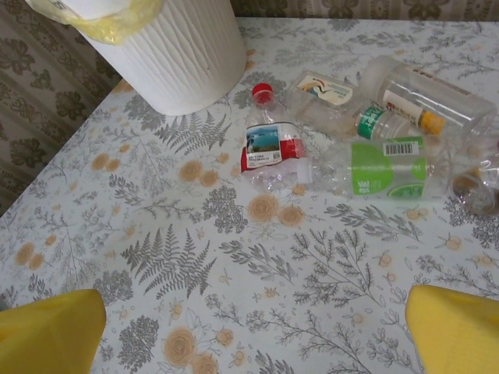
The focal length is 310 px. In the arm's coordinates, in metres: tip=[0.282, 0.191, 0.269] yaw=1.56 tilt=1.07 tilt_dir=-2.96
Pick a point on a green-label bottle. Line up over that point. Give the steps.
Green-label bottle: pixel (387, 167)
Where the gripper would land: (340, 362)
Gap right in the image ~ 0.082 m
Gap up in the image ~ 0.168 m
Image right, in the arm's axes = (cos(yaw), sin(yaw)) = (cos(1.56), sin(1.56)) = (0.011, 1.000)
Image up, in the arm's axes = (-sin(yaw), cos(yaw)) = (-1.000, 0.011)
Move = gap right * image right + gap up * image up = 0.082 * (0.011, 1.000) + 0.168 * (-1.000, 0.011) = (-0.167, 0.084) m
New position = tip + move = (0.282, 0.191) + (-0.167, 0.084) = (0.115, 0.275) m
Length of the move = sqrt((-0.167)**2 + 0.084**2) = 0.187 m
Lined up before moving (within 0.02 m)? 0.187 >= 0.02, so no
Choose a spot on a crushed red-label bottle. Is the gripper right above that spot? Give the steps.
Crushed red-label bottle: pixel (270, 152)
Where the gripper would land: (340, 362)
Gap right in the image ~ -0.048 m
Gap up in the image ~ 0.246 m
Image right, in the arm's axes = (cos(yaw), sin(yaw)) = (cos(1.56), sin(1.56)) = (0.011, 1.000)
Image up, in the arm's axes = (-sin(yaw), cos(yaw)) = (-1.000, 0.011)
Move = gap right * image right + gap up * image up = -0.048 * (0.011, 1.000) + 0.246 * (-1.000, 0.011) = (-0.247, -0.045) m
New position = tip + move = (0.282, 0.191) + (-0.247, -0.045) = (0.035, 0.146) m
Length of the move = sqrt((-0.247)**2 + (-0.045)**2) = 0.251 m
Lined up (within 0.02 m)? 0.251 >= 0.02, so no
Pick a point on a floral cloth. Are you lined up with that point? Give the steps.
Floral cloth: pixel (233, 258)
Where the gripper would land: (340, 362)
Gap right in the image ~ -0.112 m
Gap up in the image ~ 0.120 m
Image right, in the arm's axes = (cos(yaw), sin(yaw)) = (cos(1.56), sin(1.56)) = (0.011, 1.000)
Image up, in the arm's axes = (-sin(yaw), cos(yaw)) = (-1.000, 0.011)
Move = gap right * image right + gap up * image up = -0.112 * (0.011, 1.000) + 0.120 * (-1.000, 0.011) = (-0.121, -0.111) m
New position = tip + move = (0.282, 0.191) + (-0.121, -0.111) = (0.161, 0.080) m
Length of the move = sqrt((-0.121)**2 + (-0.111)**2) = 0.164 m
Lined up (within 0.02 m)? 0.164 >= 0.02, so no
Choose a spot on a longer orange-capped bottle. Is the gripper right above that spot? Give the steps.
Longer orange-capped bottle: pixel (426, 97)
Where the gripper would land: (340, 362)
Gap right in the image ~ 0.148 m
Gap up in the image ~ 0.258 m
Image right, in the arm's axes = (cos(yaw), sin(yaw)) = (cos(1.56), sin(1.56)) = (0.011, 1.000)
Image up, in the arm's axes = (-sin(yaw), cos(yaw)) = (-1.000, 0.011)
Move = gap right * image right + gap up * image up = 0.148 * (0.011, 1.000) + 0.258 * (-1.000, 0.011) = (-0.256, 0.151) m
New position = tip + move = (0.282, 0.191) + (-0.256, 0.151) = (0.026, 0.342) m
Length of the move = sqrt((-0.256)**2 + 0.151**2) = 0.297 m
Lined up (within 0.02 m)? 0.297 >= 0.02, so no
